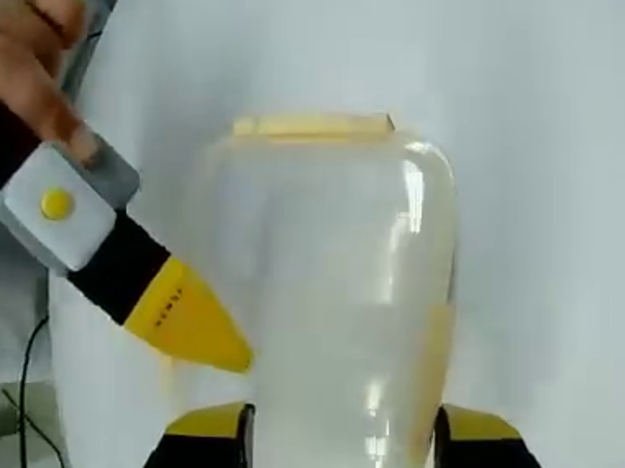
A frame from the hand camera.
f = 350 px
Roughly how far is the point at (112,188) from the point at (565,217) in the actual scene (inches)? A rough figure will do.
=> Approximately 8 in
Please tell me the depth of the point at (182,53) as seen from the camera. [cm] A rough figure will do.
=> Approximately 26 cm
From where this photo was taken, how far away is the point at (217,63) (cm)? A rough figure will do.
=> Approximately 24 cm
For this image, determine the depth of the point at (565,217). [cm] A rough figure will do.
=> Approximately 15 cm
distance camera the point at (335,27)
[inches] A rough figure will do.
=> Approximately 8 in
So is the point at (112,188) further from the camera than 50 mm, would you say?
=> Yes
